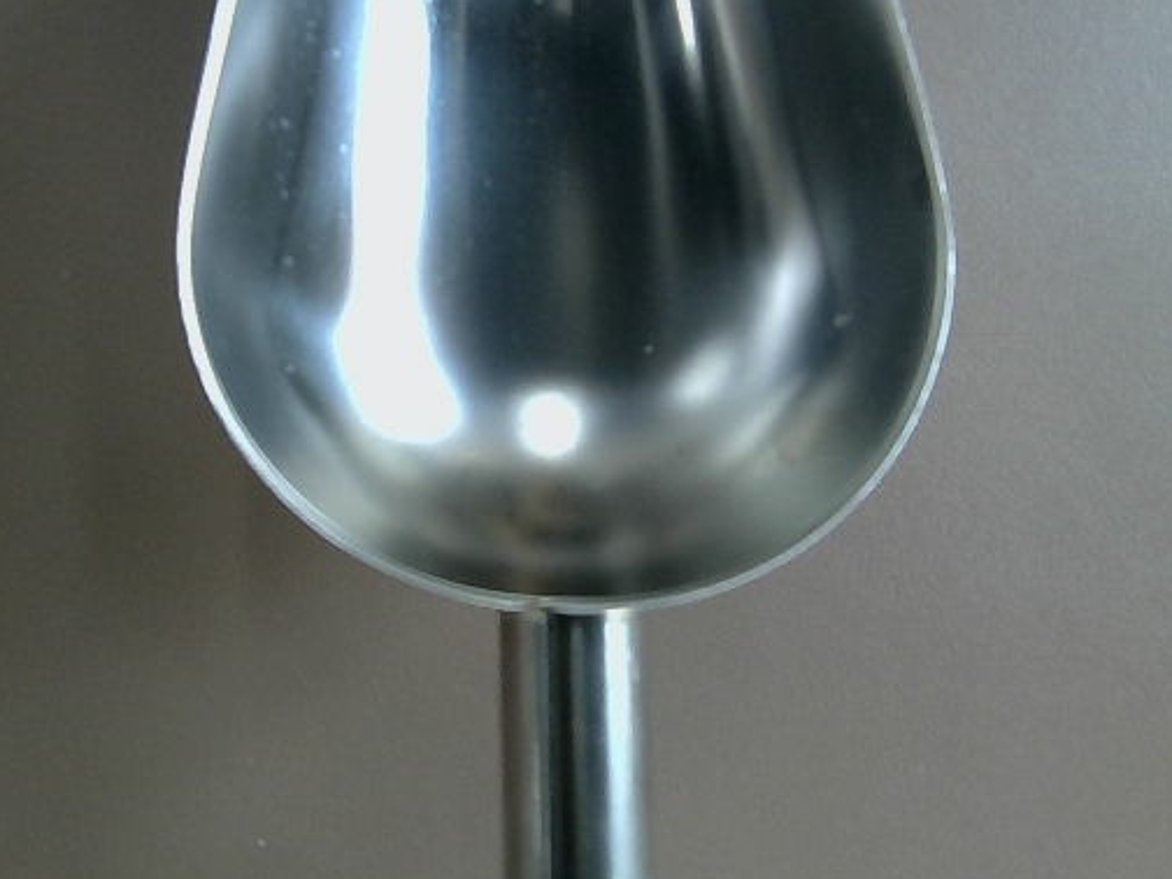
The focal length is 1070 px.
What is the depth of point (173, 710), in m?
0.199
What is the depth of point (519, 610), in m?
0.102
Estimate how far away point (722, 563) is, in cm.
12.3
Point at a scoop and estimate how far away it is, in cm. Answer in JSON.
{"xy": [570, 252], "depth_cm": 14.4}
